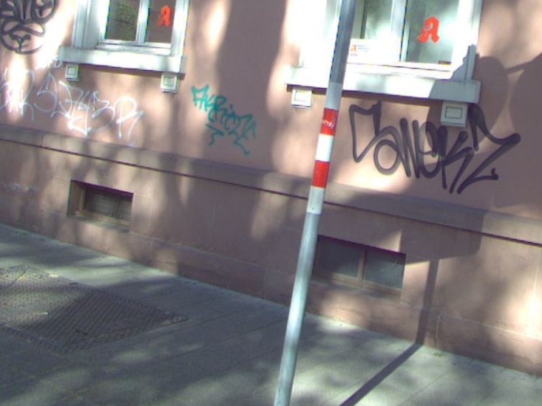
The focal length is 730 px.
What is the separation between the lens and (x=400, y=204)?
15.5 feet

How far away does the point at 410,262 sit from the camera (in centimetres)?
471

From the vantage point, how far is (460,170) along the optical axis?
458 cm

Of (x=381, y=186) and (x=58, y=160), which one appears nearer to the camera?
(x=381, y=186)

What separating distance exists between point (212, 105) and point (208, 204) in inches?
29.5

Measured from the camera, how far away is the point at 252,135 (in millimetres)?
5523

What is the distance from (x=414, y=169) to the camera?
4781mm

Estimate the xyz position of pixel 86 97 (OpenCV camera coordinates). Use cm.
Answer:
(-162, -90, 660)

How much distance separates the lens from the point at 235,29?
18.5ft

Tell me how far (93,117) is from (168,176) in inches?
42.9

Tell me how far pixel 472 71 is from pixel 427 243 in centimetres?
111

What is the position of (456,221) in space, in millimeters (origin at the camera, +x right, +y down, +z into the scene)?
(1168, 112, 4502)

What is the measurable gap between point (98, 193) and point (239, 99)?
1.79 m

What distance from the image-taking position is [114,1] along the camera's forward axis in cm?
680

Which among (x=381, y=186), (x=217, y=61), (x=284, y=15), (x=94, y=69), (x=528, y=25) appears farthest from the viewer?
(x=94, y=69)

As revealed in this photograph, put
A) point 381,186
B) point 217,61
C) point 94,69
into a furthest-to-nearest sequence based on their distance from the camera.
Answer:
point 94,69, point 217,61, point 381,186

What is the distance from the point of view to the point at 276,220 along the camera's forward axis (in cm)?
533

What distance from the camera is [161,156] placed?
5990 mm

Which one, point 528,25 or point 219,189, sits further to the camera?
point 219,189

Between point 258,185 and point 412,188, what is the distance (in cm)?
118

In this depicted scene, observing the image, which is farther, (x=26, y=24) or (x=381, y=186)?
(x=26, y=24)

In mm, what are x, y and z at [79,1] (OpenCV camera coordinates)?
(-1713, -1750, 6658)

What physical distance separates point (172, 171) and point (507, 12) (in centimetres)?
285
